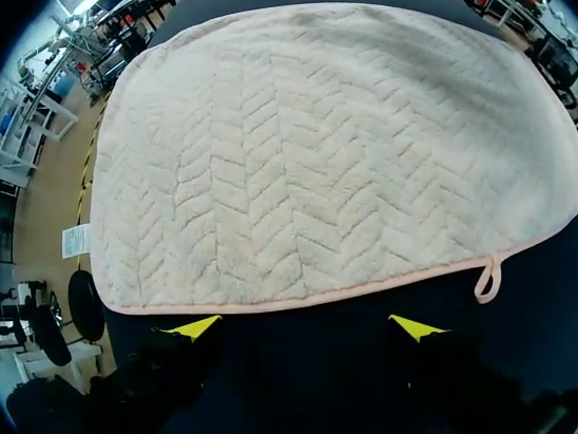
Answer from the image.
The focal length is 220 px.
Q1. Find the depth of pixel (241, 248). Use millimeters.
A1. 133 mm

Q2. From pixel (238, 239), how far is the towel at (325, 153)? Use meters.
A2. 0.077 m

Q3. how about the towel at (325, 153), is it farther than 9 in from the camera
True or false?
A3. false

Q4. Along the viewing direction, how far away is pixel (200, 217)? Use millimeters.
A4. 140 mm

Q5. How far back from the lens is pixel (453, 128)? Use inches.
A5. 5.3 in

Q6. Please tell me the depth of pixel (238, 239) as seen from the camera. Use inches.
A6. 5.3 in

